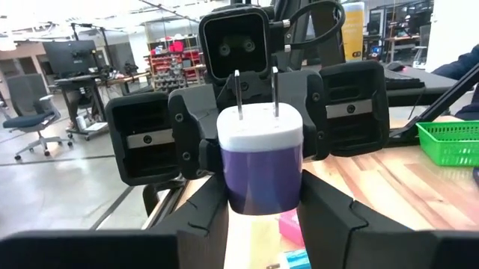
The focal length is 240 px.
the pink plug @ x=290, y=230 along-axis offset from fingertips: 7in.
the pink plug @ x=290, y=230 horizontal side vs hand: Right.
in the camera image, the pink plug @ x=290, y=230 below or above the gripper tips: Below.
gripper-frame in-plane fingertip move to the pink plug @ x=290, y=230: 2in to the right, then 7in down.
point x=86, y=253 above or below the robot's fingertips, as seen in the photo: Below.
